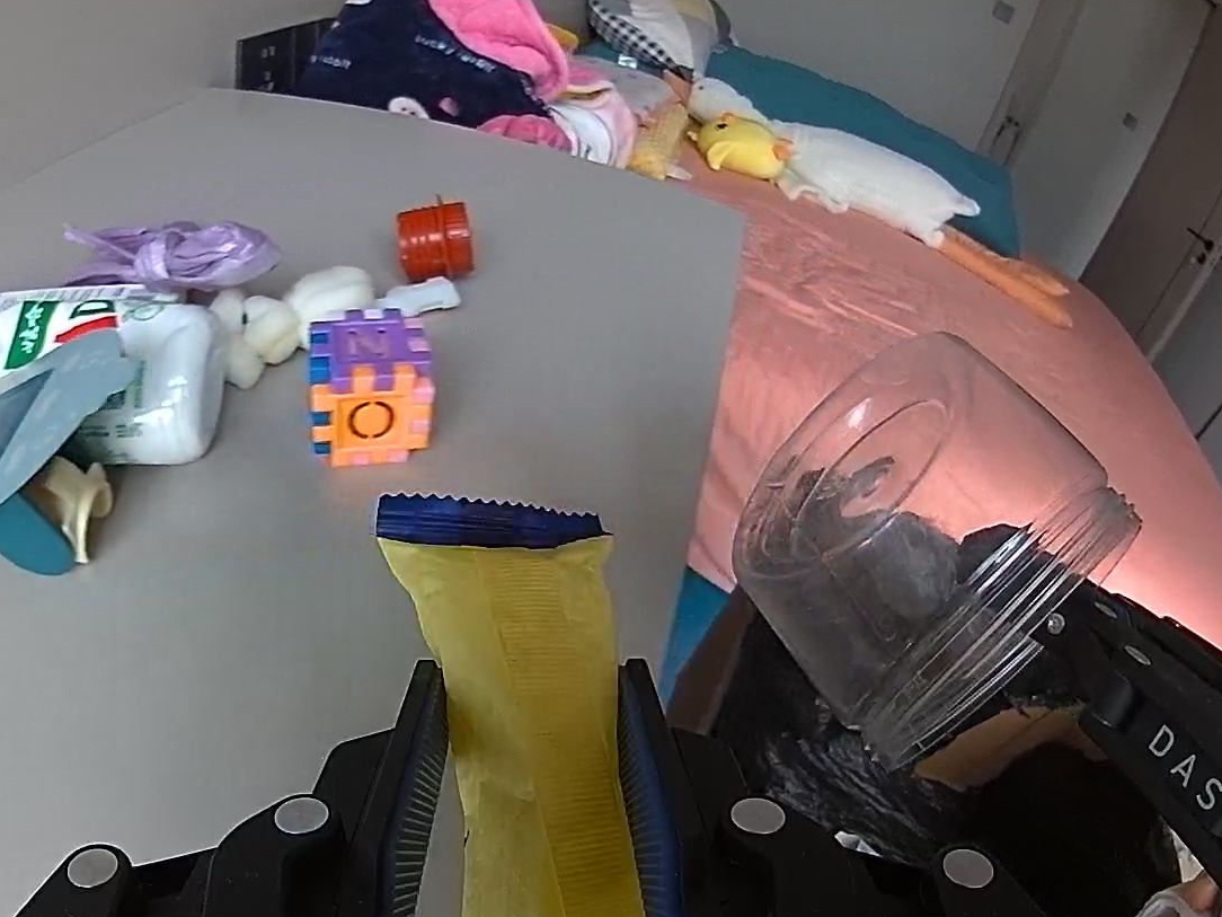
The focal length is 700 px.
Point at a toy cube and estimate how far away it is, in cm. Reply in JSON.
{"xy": [369, 388], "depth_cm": 21.2}
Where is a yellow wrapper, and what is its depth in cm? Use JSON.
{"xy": [555, 805], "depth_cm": 10.0}
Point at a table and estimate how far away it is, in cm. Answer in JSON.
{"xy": [104, 670], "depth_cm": 16.8}
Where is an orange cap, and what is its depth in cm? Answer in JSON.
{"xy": [436, 236], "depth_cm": 28.9}
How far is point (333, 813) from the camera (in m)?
0.077
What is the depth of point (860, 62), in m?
2.181
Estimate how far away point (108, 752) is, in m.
0.154
